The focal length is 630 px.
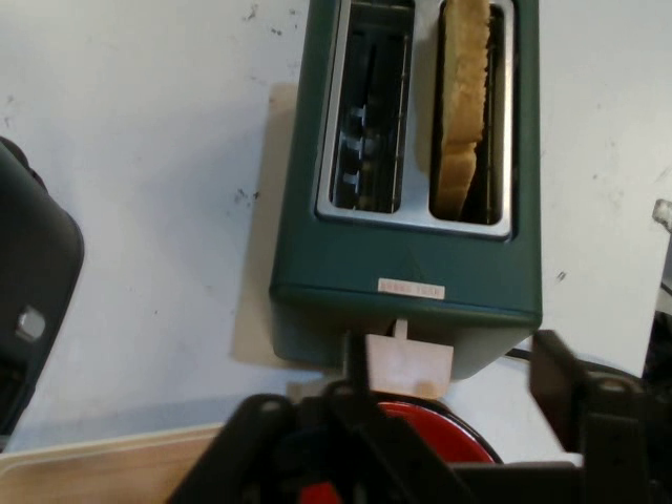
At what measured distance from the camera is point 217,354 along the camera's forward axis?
430 mm

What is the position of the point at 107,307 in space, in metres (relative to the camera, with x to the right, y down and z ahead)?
(-0.157, 0.038, 0.437)

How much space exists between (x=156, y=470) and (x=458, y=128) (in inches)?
10.98

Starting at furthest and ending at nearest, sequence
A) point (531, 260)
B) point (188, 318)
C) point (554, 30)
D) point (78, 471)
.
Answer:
point (554, 30) → point (188, 318) → point (78, 471) → point (531, 260)

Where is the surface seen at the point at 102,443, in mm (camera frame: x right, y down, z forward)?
(-146, 120, 398)

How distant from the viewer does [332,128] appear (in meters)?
0.32

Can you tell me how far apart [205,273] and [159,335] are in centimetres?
5.2

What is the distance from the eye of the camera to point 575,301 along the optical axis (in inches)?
17.93

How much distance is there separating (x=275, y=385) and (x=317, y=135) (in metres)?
0.18

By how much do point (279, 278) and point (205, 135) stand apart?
0.23 meters

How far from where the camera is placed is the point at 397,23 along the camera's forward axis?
0.36m

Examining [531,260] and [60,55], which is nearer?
[531,260]

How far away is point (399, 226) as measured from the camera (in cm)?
29.7

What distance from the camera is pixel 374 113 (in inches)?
16.10

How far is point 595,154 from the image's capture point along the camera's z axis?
1.630 feet

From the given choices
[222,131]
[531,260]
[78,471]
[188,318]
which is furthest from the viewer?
[222,131]

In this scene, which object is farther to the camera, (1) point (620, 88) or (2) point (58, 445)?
(1) point (620, 88)

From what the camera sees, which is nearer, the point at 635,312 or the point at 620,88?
the point at 635,312

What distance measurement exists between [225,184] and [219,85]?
8.6cm

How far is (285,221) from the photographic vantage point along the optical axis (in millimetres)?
302

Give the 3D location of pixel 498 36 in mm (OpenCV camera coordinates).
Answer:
(86, -115, 342)

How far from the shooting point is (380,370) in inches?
11.56

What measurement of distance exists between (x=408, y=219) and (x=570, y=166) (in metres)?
0.25
